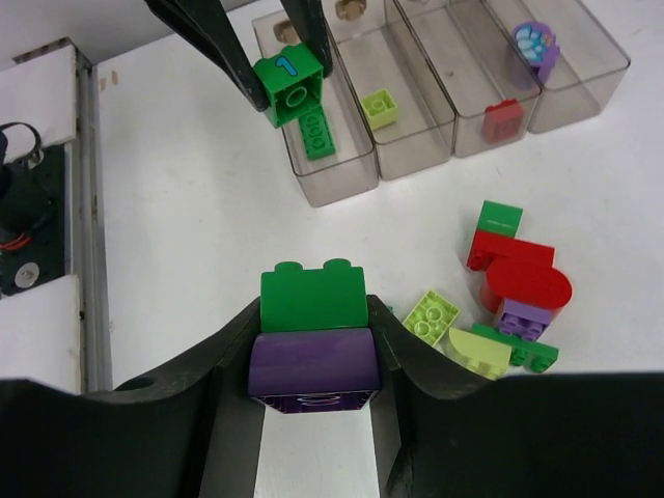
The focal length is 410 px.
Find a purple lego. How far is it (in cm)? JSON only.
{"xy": [312, 370], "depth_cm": 10.2}
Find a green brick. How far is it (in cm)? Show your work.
Location: (301, 300)
Edge pixels: (260, 298), (365, 293)
Size in the image = √((365 - 260)² + (298 - 293)²) = 105 px
Actual size ≈ 3.1 cm
Distance = focal length · actual size / size in the image = 410 · 3.1 / 105 = 12.1 cm
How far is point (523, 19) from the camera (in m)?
0.475
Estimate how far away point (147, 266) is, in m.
0.437
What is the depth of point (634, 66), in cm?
42.1
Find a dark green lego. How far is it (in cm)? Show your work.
Location: (499, 218)
Edge pixels: (481, 214), (519, 223)
Size in the image = √((519 - 481)² + (223 - 214)²) = 39 px
Actual size ≈ 3.1 cm
Distance = focal length · actual size / size in the image = 410 · 3.1 / 39 = 32.6 cm
